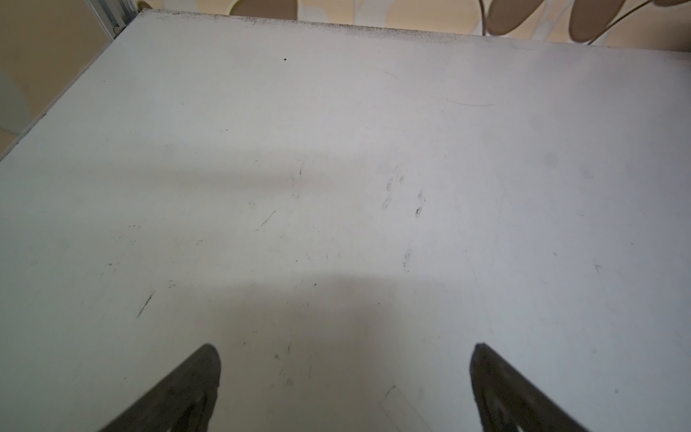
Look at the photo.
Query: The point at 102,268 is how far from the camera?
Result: Roughly 6 in.
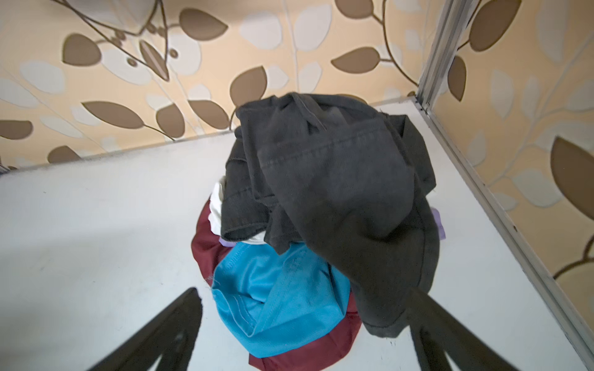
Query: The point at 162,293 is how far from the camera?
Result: Roughly 13 in.
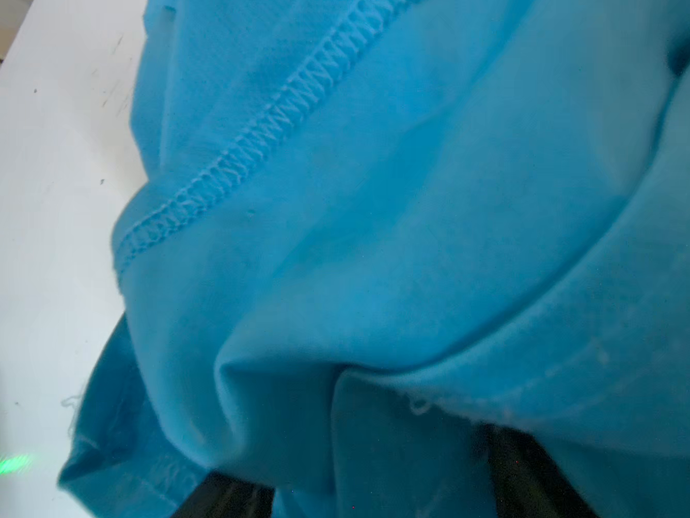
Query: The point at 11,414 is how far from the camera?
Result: Roughly 11 in.
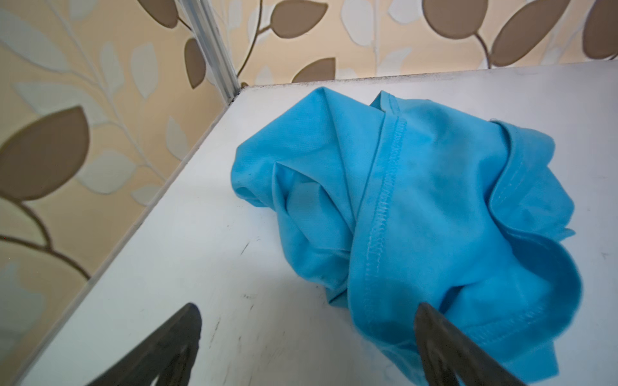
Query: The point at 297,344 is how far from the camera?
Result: Roughly 6 in.
